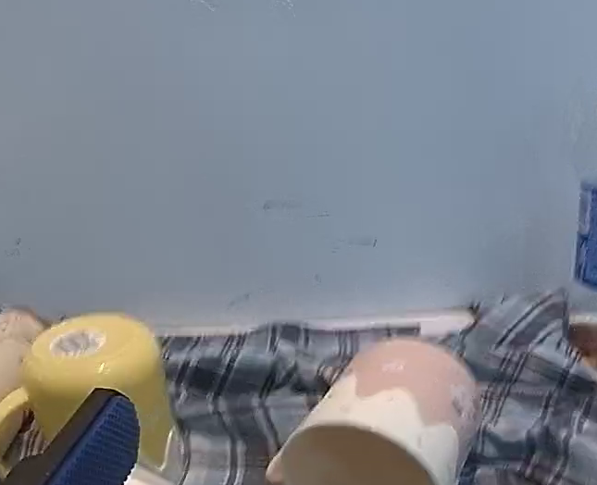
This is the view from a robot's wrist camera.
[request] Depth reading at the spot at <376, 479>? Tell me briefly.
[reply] 24.8 cm, roughly.
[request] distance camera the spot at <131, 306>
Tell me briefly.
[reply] It's 51.8 cm away.
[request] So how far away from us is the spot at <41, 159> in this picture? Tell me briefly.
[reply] About 47.5 cm.
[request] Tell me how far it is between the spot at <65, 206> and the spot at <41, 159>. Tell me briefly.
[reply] Estimated: 4.8 cm.
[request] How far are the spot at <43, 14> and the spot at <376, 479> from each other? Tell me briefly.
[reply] I get 44.6 cm.
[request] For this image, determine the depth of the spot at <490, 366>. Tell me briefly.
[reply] I'd say 38.0 cm.
